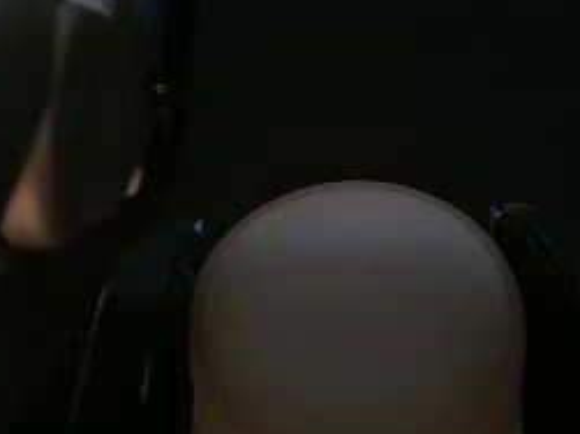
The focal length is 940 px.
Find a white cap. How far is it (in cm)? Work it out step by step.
Position in the image: (357, 354)
Edges: (195, 337), (523, 337)
Apparent size = 523 − 195 = 328 px
Physical size ≈ 3.2 cm
Depth = focal length × physical size / apparent size = 940 × 3.2 / 328 = 9.2 cm
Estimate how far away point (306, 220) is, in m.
0.10
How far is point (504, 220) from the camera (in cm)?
9.7
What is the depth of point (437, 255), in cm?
9.6
